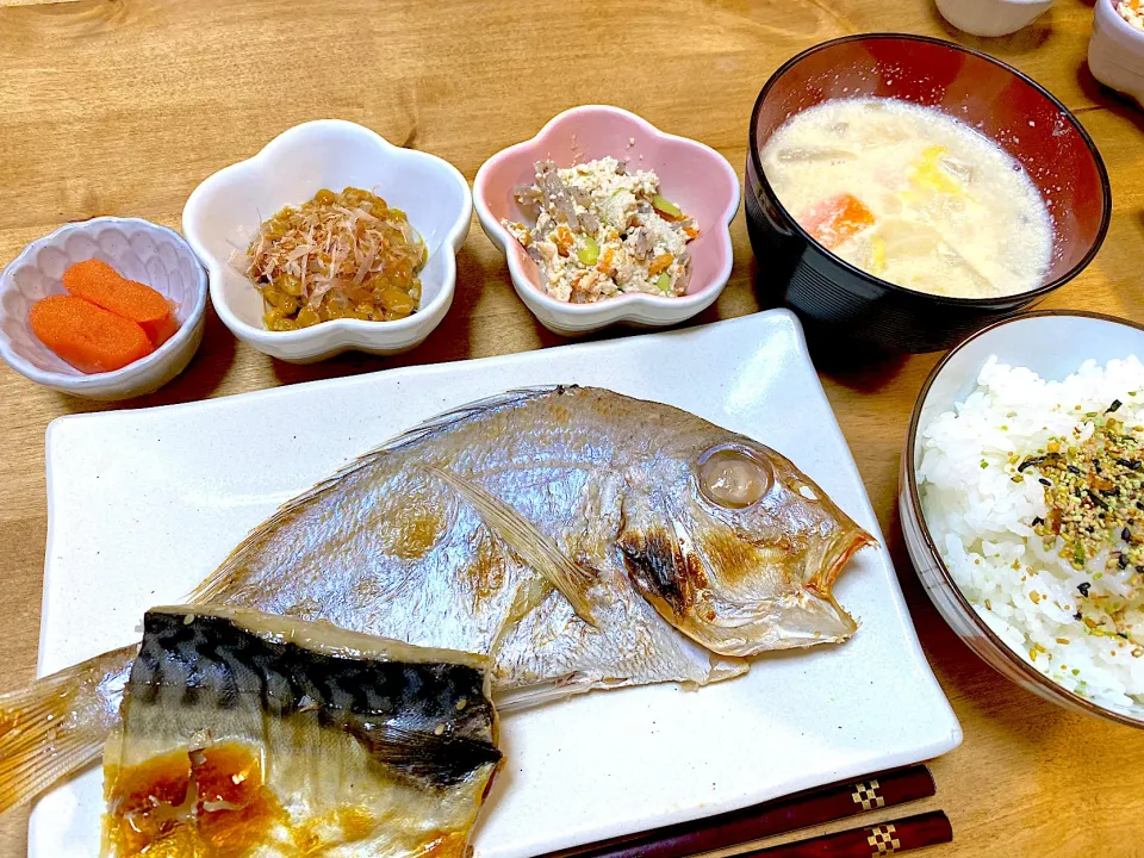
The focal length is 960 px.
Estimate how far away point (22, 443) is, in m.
0.304
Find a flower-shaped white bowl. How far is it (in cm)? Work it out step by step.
Position in the image: (299, 184)
Opposite edges: (190, 241), (471, 217)
Size in the image = sqrt((471 - 190)^2 + (241 - 217)^2) = 282 px
Physical size ≈ 9.4 cm
Depth = focal length * physical size / size in the image = 960 * 9.4 / 282 = 32.0 cm
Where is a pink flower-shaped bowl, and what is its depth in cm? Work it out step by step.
Position in the image: (640, 150)
Opposite edges: (473, 186), (728, 234)
Size in the image = sqrt((728 - 473)^2 + (234 - 186)^2) = 259 px
Physical size ≈ 8.9 cm
Depth = focal length * physical size / size in the image = 960 * 8.9 / 259 = 33.0 cm
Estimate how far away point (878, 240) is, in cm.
31.4
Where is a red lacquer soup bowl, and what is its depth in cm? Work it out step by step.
Position in the image: (964, 101)
Opposite edges: (753, 237), (1086, 134)
Size in the image = sqrt((1086 - 753)^2 + (237 - 134)^2) = 349 px
Physical size ≈ 11.4 cm
Depth = focal length * physical size / size in the image = 960 * 11.4 / 349 = 31.4 cm
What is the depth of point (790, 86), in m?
0.322
